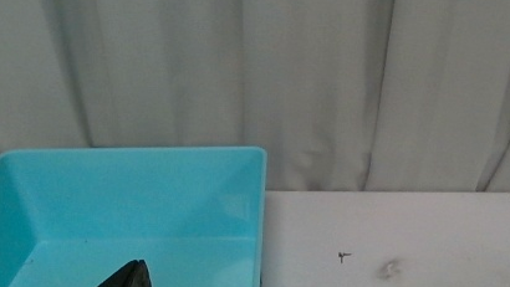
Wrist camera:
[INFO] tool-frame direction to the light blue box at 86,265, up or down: down
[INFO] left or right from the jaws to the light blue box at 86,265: left
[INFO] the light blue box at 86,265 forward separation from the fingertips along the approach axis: 27.7 cm
